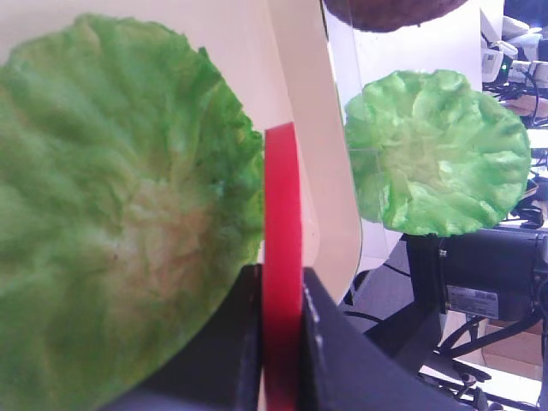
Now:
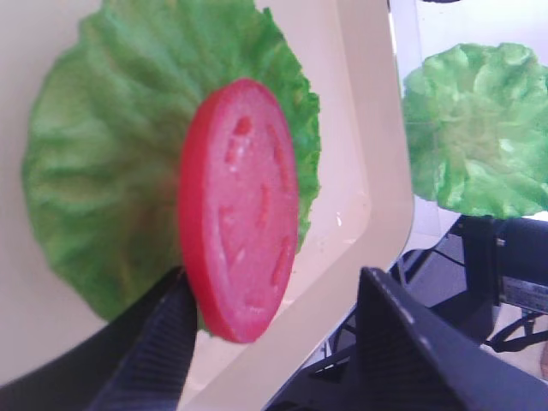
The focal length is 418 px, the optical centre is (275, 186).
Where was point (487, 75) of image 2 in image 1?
[424, 101]
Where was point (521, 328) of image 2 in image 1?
[467, 333]
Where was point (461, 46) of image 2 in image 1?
[398, 73]
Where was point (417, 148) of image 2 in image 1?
[361, 173]
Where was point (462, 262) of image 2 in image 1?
[409, 273]
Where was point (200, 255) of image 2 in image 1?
moved
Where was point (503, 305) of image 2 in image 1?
[449, 312]
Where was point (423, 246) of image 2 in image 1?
[371, 267]
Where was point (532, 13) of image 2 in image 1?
[458, 32]
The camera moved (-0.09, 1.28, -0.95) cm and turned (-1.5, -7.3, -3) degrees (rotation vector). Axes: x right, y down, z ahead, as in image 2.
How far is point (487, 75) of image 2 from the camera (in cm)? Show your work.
Match in image 1: (424, 101)
Lens distortion: small
Corrected for the turn = (424, 101) rotated by (1.5, 7.3, 3) degrees = (493, 94)
Disparity in y = 94 - 75 = 19 px
Pixels from centre = 94 - 186 = -92 px
Depth = (focal length * move down - pixels from centre * move ahead) / disparity = (418 * 1.28 - (-92) * (-0.95)) / 19 = (535.04 - 87.4) / 19 = 447.64 / 19 = 23.6 cm
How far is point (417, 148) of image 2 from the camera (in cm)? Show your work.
Match in image 1: (361, 173)
Lens distortion: small
Corrected for the turn = (361, 173) rotated by (1.5, 7.3, 3) degrees = (419, 167)
Disparity in y = 167 - 148 = 19 px
Pixels from centre = 167 - 186 = -19 px
Depth = (focal length * move down - pixels from centre * move ahead) / disparity = (418 * 1.28 - (-19) * (-0.95)) / 19 = (535.04 - 18.05) / 19 = 516.99 / 19 = 27.2 cm
